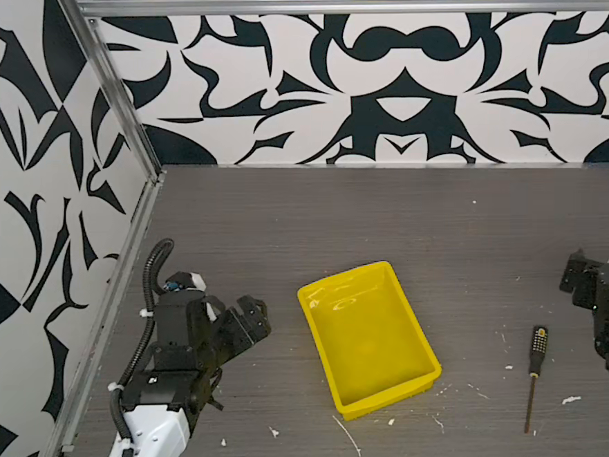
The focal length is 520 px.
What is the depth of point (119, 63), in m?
1.062
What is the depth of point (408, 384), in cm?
83.1
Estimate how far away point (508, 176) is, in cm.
127.4
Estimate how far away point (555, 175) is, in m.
1.255
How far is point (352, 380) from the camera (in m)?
0.913
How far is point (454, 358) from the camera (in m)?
0.943
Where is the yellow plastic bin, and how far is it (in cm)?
(372, 349), 95.5 cm
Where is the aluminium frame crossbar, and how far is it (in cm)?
(78, 2), 93.5 cm
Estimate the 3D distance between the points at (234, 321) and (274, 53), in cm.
56.6
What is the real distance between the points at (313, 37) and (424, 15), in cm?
22.0
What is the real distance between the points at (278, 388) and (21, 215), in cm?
50.3
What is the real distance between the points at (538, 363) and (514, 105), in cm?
56.0
